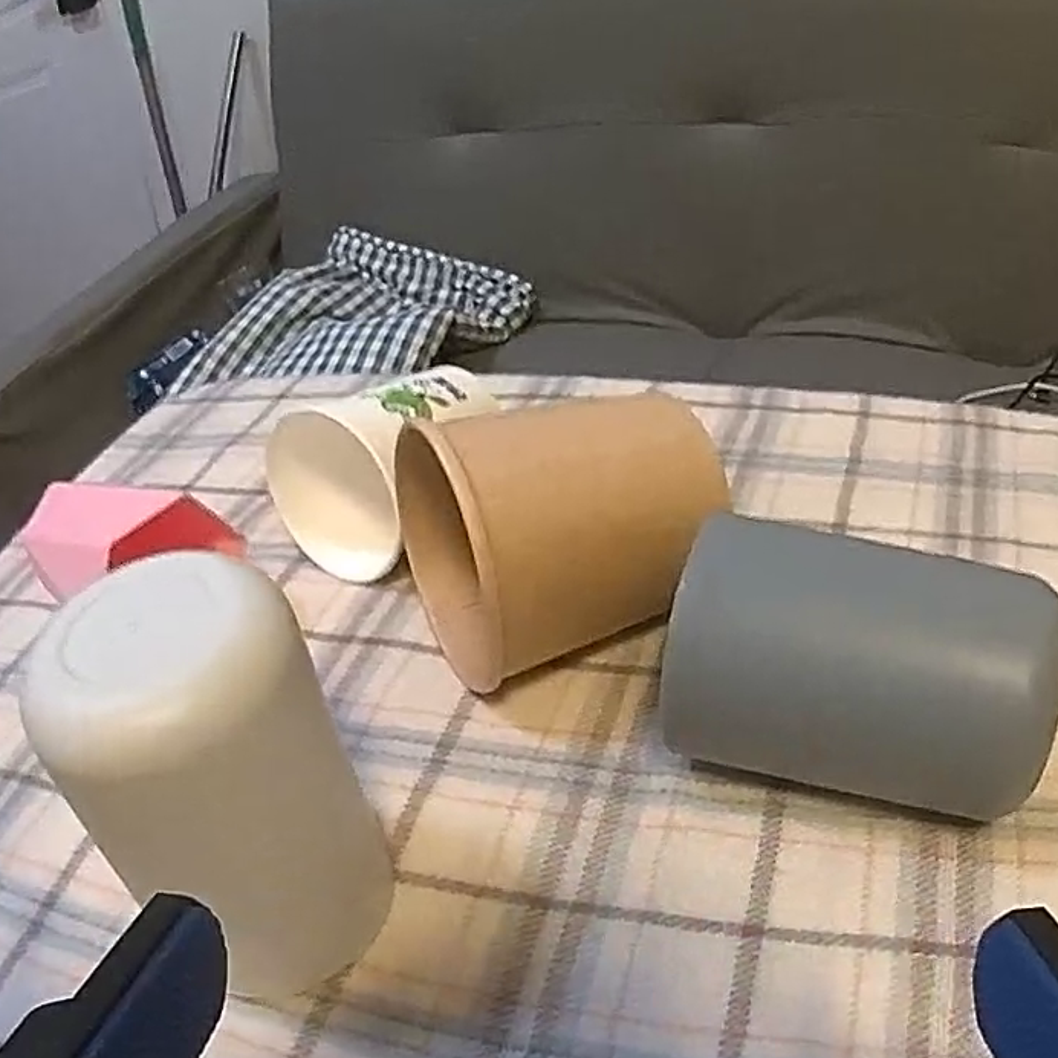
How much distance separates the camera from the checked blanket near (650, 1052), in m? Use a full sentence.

The camera is separated from the checked blanket near (650, 1052) by 0.213 m.

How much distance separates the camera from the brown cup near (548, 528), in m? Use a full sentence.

The camera is separated from the brown cup near (548, 528) by 0.264 m.

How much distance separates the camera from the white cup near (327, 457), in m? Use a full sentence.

The camera is separated from the white cup near (327, 457) by 0.338 m.

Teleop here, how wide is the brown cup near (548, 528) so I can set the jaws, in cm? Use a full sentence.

The real width of the brown cup near (548, 528) is roughly 7.4 cm.

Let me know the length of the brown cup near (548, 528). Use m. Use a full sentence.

Tip to tip, the brown cup near (548, 528) measures about 0.111 m.

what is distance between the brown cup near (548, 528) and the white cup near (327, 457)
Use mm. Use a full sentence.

The segment joining the brown cup near (548, 528) and the white cup near (327, 457) has a length of 120 mm.

